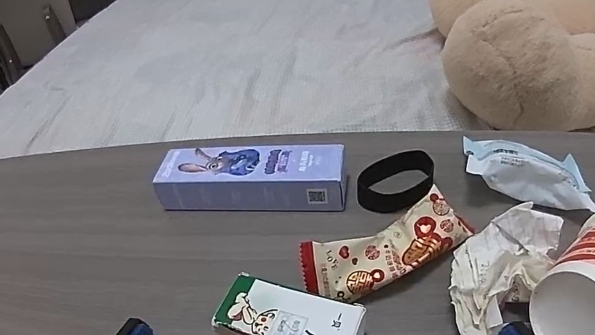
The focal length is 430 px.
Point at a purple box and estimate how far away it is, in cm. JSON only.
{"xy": [269, 176], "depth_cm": 31.1}
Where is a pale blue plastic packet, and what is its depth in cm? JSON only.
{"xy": [524, 173], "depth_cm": 29.6}
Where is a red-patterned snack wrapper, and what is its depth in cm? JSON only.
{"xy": [343, 270], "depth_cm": 25.5}
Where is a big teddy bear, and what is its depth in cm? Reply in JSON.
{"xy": [585, 66], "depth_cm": 47.6}
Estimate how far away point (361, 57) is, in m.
0.742
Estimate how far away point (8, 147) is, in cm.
63.9
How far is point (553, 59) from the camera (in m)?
0.422
